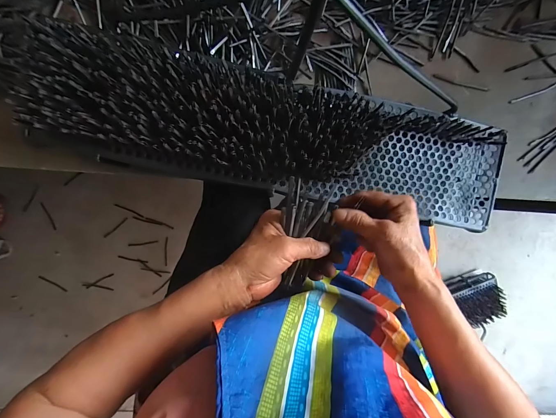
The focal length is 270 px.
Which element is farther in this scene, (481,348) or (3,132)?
(3,132)

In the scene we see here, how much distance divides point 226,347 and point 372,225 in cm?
17.9

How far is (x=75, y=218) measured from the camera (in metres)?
0.922

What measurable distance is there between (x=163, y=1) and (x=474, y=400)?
59.5 centimetres

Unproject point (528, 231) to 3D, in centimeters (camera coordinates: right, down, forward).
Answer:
(101.0, 9.2, 110.6)

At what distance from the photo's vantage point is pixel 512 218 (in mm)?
1076

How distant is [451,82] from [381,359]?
45.0 centimetres

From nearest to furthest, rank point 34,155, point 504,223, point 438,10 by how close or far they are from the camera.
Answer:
point 34,155, point 438,10, point 504,223

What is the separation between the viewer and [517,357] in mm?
1112

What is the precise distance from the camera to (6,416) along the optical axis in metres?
0.224

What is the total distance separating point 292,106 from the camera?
317 mm

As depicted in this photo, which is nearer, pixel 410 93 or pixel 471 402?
pixel 471 402

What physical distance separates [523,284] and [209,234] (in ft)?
4.318

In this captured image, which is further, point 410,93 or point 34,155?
point 410,93

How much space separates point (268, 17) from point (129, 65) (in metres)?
0.227

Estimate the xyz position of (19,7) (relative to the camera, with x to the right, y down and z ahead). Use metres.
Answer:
(-0.341, -0.265, 0.364)

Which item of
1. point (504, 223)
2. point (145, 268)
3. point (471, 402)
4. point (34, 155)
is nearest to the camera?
point (471, 402)

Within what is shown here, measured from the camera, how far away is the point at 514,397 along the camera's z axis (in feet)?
0.832

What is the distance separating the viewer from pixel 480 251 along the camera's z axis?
3.519 feet

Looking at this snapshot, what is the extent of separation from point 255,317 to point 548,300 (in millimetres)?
1457

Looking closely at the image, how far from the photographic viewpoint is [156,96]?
30.3 cm

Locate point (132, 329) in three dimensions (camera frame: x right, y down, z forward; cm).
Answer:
(-14.1, 11.6, 26.5)

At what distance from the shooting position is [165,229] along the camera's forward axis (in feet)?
3.121
